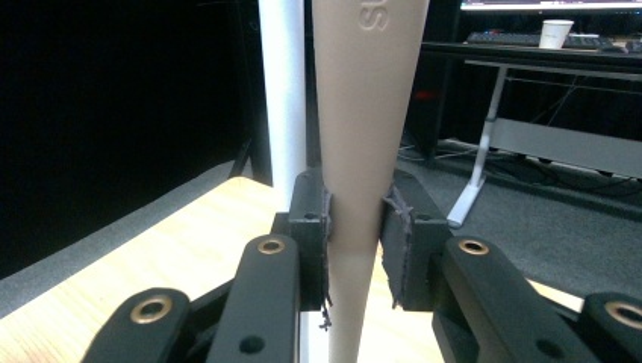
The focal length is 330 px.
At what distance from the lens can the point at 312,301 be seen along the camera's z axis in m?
0.081

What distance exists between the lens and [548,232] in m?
1.401

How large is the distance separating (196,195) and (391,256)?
1.725 meters

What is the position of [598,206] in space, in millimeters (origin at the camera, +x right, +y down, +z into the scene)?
(1311, 120, 1538)

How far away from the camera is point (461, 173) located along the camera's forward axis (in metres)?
1.839

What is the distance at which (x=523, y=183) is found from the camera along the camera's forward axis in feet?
5.662

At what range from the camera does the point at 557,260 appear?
1.261 meters

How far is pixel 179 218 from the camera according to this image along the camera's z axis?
598 millimetres

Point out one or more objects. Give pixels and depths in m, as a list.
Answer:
- white cup (554, 31): 0.935 m

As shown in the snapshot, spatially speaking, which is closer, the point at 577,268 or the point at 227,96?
the point at 577,268

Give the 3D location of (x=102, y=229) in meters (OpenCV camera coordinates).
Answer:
(-0.966, 0.213, 1.446)

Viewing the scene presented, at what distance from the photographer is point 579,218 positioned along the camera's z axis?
1472 mm

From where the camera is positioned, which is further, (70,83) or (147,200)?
(147,200)

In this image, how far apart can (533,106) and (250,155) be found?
4.694ft

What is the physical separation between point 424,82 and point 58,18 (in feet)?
5.261

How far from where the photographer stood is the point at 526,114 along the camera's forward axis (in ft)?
5.283

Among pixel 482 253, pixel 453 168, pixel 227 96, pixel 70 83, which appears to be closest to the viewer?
pixel 482 253

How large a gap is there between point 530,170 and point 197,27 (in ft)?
6.103
